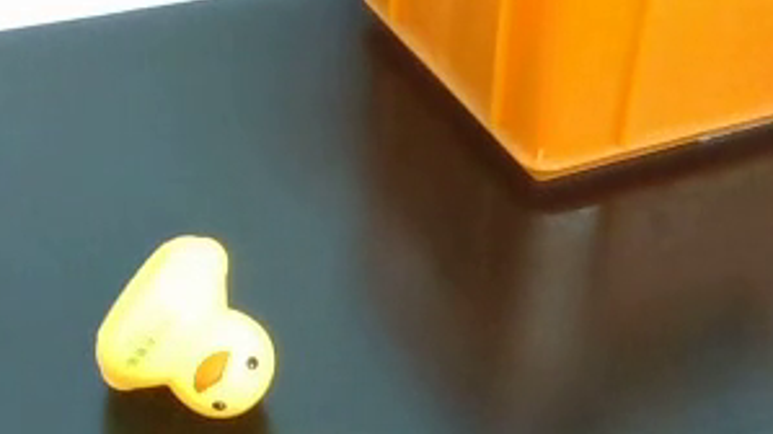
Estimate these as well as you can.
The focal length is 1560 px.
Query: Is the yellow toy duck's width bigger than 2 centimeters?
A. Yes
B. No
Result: A
